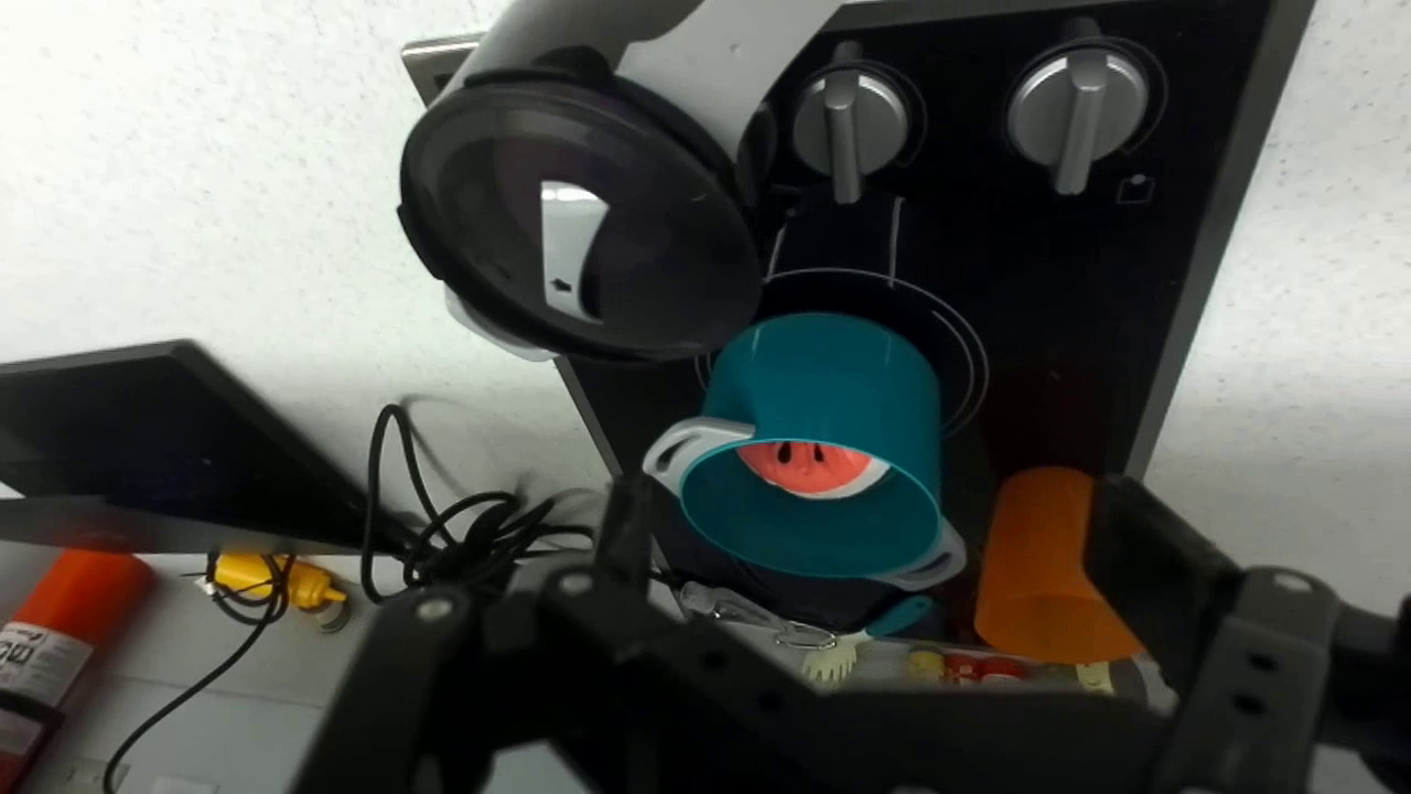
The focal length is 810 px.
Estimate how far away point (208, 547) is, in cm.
68.1
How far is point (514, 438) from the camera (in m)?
0.514
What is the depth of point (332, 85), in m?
0.329
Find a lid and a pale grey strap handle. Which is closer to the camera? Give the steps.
Lid: pixel (575, 224), depth ≈ 22.2 cm
Pale grey strap handle: pixel (698, 433), depth ≈ 32.0 cm
Compare the depths: 22.2 < 32.0
Closer: lid
